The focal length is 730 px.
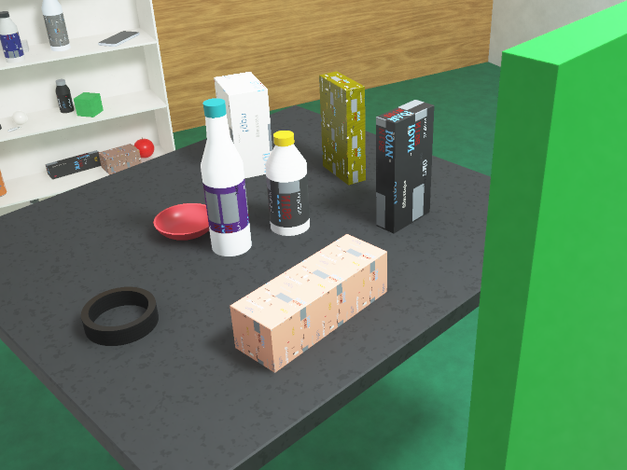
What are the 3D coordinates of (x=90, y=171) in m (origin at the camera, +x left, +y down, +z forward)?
(0.772, -0.222, 2.570)

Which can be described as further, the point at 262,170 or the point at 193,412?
the point at 262,170

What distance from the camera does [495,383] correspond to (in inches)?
11.40

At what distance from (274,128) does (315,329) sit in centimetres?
69.0

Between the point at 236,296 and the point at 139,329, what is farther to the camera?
the point at 236,296

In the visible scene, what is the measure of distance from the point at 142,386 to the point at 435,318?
1.226 ft

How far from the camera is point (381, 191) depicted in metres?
1.109

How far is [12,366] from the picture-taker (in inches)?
80.55

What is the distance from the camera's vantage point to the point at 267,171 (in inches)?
43.18

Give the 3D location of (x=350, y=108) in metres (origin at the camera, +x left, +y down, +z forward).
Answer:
(-0.061, -0.208, 1.200)

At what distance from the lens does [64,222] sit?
1205mm

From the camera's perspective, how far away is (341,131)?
48.68 inches

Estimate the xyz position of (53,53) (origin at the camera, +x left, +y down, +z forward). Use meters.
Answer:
(0.803, -0.562, 2.292)

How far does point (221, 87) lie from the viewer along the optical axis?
1261 millimetres

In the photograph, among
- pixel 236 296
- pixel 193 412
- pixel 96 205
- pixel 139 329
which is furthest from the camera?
pixel 96 205

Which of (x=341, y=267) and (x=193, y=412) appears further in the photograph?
(x=341, y=267)

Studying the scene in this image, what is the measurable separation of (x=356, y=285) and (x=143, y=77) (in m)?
1.883

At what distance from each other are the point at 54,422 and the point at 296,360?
1195 millimetres

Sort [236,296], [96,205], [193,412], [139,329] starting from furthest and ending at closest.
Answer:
[96,205] > [236,296] > [139,329] > [193,412]

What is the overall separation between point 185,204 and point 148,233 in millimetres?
74

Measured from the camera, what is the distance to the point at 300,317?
0.871m

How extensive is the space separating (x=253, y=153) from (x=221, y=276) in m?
0.317

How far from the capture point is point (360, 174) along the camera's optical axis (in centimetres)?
127.3
